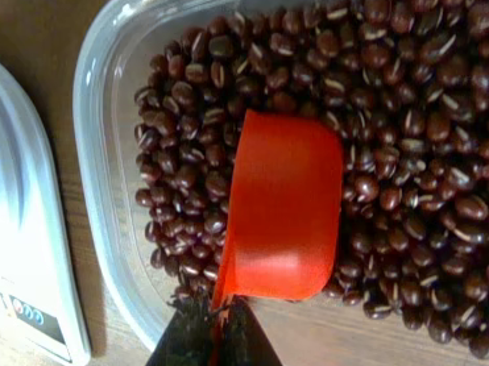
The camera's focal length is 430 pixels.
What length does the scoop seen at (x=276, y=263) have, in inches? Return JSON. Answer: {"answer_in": 1.8}
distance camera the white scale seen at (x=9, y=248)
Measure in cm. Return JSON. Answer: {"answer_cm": 28.6}
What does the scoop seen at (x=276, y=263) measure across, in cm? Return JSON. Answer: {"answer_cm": 2.8}
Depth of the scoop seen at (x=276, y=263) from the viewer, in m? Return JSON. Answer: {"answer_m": 0.106}
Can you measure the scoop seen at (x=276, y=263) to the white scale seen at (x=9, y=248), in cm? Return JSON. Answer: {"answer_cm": 24.0}
